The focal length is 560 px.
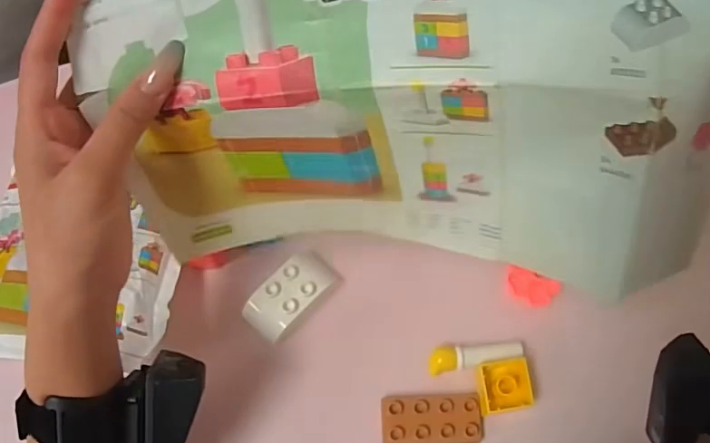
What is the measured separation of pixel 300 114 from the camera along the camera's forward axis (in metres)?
0.23

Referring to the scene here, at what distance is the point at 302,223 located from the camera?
29.3 centimetres

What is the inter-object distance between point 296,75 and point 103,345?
6.01 inches

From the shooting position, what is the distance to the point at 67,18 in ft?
0.68

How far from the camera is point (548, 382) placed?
348 millimetres

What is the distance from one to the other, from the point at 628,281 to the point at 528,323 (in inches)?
5.71

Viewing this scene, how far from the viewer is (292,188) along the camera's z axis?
0.892ft

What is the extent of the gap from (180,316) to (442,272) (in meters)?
0.18

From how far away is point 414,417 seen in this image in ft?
1.08

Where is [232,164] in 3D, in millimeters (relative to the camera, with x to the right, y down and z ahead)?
(-58, -29, 263)

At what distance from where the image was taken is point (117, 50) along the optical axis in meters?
0.22

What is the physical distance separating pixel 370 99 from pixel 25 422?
0.704 feet

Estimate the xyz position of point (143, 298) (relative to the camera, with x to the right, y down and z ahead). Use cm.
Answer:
(-13.4, 4.6, 33.5)

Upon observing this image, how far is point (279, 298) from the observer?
13.77 inches

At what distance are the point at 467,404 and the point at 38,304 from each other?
25.5cm

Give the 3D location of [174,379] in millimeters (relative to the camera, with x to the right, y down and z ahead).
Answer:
(-89, 75, 255)

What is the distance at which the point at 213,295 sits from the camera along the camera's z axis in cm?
37.1
